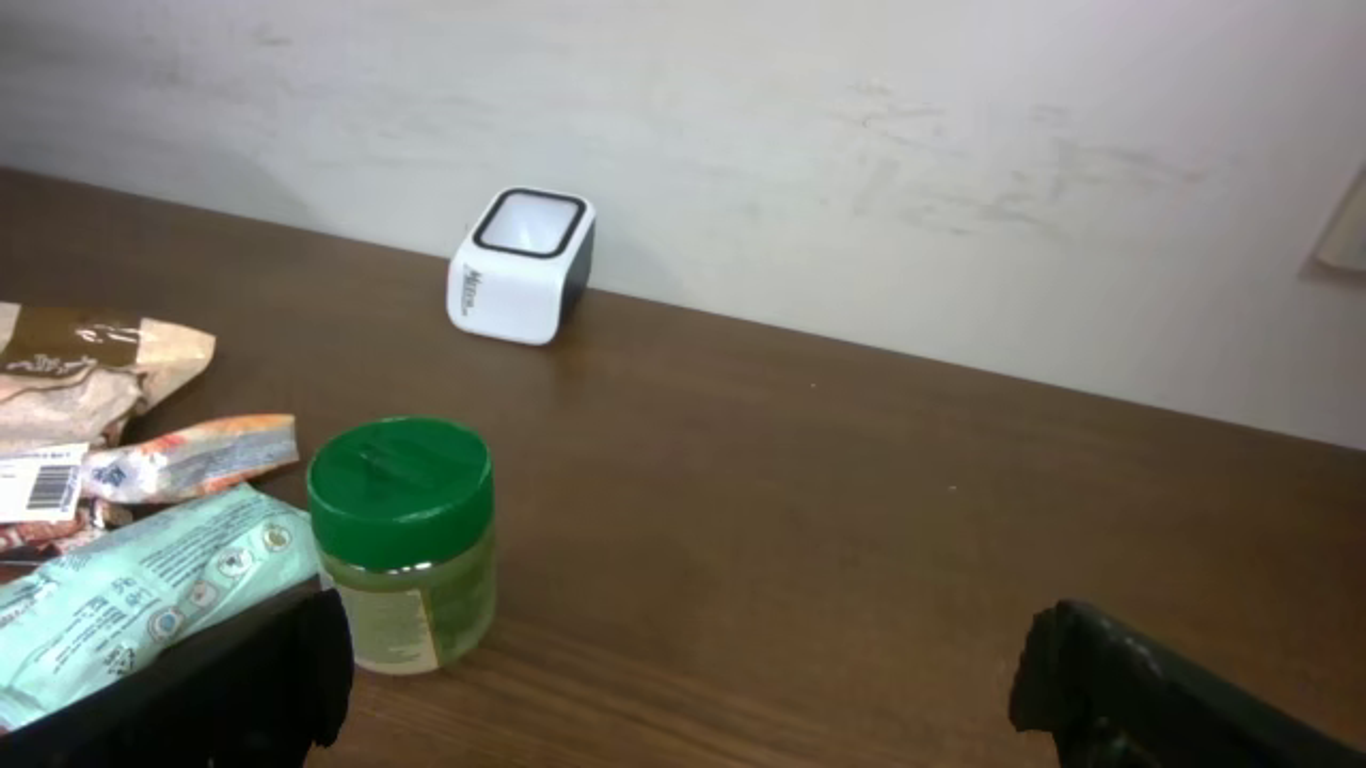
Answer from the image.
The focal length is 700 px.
approx. length of the green-lidded jar: 10.0cm.
the green-lidded jar aperture needed: 6.0cm.
